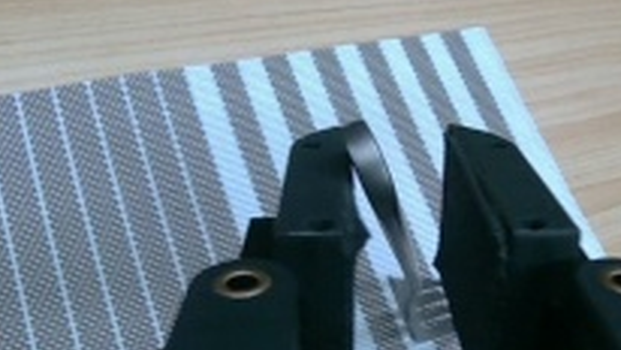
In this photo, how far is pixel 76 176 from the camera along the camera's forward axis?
23.9cm

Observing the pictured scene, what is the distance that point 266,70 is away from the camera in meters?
0.279

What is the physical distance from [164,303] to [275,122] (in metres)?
0.086

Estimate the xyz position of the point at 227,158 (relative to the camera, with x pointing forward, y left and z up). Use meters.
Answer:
(0.255, 0.031, 0.006)

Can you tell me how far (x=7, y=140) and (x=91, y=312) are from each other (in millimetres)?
71

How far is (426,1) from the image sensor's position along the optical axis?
0.320m

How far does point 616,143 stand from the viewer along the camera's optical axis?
0.306 m

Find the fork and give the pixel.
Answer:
(417, 300)

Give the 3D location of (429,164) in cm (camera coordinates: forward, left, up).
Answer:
(27.5, -5.1, 0.4)

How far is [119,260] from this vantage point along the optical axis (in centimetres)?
22.8

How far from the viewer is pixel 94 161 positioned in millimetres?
243

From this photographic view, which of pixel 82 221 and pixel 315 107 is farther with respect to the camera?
pixel 315 107

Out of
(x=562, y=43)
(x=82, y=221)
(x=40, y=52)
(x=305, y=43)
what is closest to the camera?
(x=82, y=221)

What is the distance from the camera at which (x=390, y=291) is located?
0.800 feet

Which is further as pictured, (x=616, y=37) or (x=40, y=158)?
(x=616, y=37)

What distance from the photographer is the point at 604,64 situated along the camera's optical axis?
0.329 m

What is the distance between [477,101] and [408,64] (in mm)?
36

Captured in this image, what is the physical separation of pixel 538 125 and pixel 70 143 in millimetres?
201
